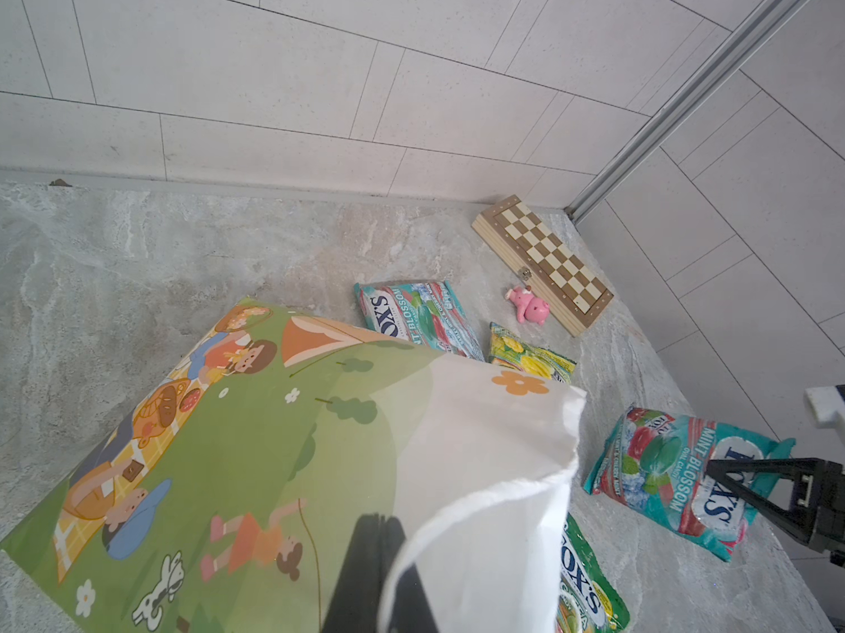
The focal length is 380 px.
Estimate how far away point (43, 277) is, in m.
0.368
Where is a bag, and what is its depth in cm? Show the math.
Location: (658, 446)
Edge pixels: (659, 523), (711, 420)
Span in the image = √((711 − 659)² + (523 − 420)²) = 115 px
Real span ≈ 12.3 cm
Depth = focal length × real span ÷ span in the image = 380 × 12.3 ÷ 115 = 40.6 cm
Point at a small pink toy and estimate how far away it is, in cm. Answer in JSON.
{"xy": [531, 306], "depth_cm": 57.8}
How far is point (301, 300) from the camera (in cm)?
45.7
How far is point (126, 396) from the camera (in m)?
0.341
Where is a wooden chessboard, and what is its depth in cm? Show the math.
Location: (508, 226)
Edge pixels: (489, 208), (596, 317)
Span in the image = √((596 − 489)² + (317 − 208)²) = 153 px
Real span ≈ 24.1 cm
Depth = focal length × real span ÷ span in the image = 380 × 24.1 ÷ 153 = 59.9 cm
